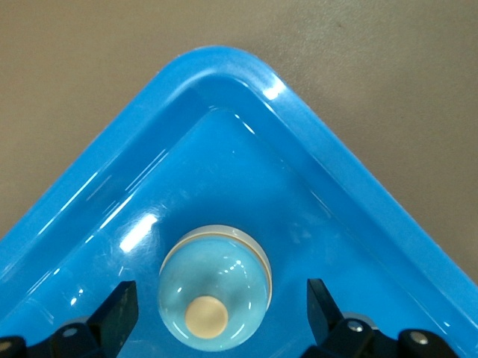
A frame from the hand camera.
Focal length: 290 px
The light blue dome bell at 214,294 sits 1.2 inches from the gripper's fingertips.
